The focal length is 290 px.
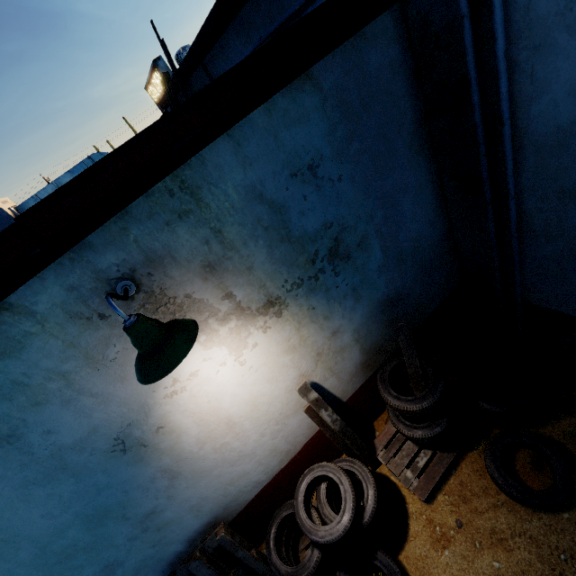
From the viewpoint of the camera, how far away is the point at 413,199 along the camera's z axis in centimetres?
303

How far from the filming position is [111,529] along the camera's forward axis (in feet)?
8.45

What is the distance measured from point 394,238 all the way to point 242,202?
1.75m

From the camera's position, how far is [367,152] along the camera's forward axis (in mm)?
2564

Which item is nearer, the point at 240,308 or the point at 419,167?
the point at 240,308

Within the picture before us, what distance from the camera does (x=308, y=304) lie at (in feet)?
9.23

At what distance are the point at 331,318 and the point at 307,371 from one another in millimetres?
640

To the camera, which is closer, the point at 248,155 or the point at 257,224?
the point at 248,155

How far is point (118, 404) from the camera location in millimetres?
2229

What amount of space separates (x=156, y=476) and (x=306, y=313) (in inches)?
79.6

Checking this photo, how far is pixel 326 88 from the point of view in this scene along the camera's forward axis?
7.21 ft

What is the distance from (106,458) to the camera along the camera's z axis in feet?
7.64

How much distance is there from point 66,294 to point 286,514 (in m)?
3.11

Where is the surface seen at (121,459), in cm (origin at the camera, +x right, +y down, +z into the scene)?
(-139, 142, 239)

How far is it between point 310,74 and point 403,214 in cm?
161

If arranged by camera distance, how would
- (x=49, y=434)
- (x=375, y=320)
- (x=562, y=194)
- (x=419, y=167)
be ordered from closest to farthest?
1. (x=49, y=434)
2. (x=562, y=194)
3. (x=419, y=167)
4. (x=375, y=320)

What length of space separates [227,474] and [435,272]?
336 centimetres

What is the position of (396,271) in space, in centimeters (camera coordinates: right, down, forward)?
(123, -19, 328)

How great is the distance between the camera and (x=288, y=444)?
11.0ft

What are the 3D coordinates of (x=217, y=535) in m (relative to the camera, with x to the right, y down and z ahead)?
(-0.74, 2.59, 3.02)

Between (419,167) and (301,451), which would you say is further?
(301,451)

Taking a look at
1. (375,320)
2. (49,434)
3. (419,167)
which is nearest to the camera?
(49,434)

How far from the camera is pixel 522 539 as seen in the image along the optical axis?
2.70m
